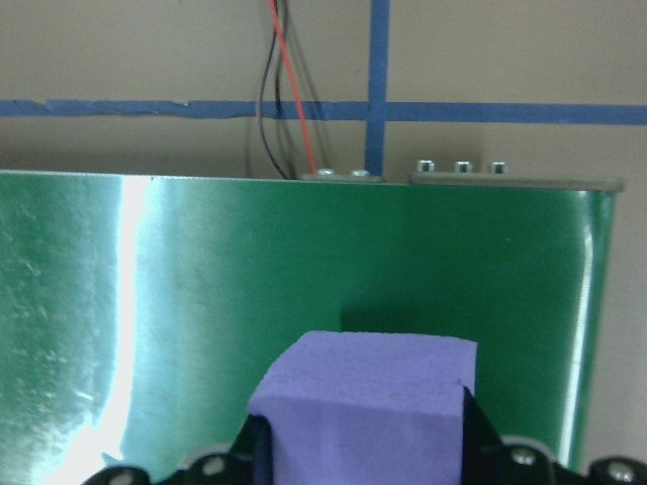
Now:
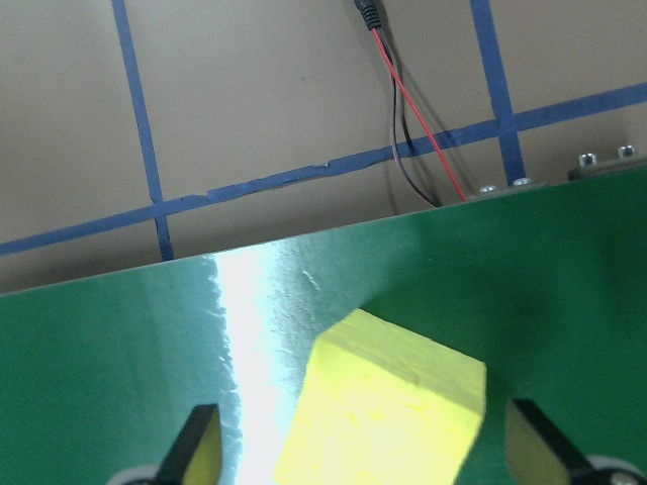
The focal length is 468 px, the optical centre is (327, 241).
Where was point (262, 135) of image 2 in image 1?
[122, 53]
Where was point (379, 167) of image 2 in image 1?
[242, 121]
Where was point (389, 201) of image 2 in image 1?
[244, 161]
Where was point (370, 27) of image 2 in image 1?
out of view
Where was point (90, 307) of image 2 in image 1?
out of view
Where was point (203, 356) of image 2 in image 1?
out of view
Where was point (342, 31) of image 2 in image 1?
out of view
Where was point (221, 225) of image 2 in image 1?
[56, 143]
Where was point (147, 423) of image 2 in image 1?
out of view
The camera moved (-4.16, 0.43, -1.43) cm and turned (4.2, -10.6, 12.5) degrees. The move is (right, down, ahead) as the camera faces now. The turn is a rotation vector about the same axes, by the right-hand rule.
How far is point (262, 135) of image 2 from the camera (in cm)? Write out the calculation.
In image 1: (122, 53)
Lens distortion: small
With the camera's turn undone = (122, 53) rotated by (-4.2, 10.6, -12.5) degrees = (193, 138)
Shift in x = 193 − 262 = -69 px
Pixels from centre = 193 − 327 = -134 px
Depth = (focal length × move right − pixels from centre × move ahead) / shift = (468 × (-4.16) − (-134) × (-1.43)) / (-69) = (-1946.88 − 191.62) / (-69) = -2138.5 / (-69) = 31.0 cm
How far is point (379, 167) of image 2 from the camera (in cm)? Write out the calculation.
In image 1: (242, 121)
Lens distortion: small
With the camera's turn undone = (242, 121) rotated by (-4.2, 10.6, -12.5) degrees = (310, 170)
Shift in x = 310 − 379 = -69 px
Pixels from centre = 310 − 327 = -17 px
Depth = (focal length × move right − pixels from centre × move ahead) / shift = (468 × (-4.16) − (-17) × (-1.43)) / (-69) = (-1946.88 − 24.31) / (-69) = -1971.19 / (-69) = 28.6 cm
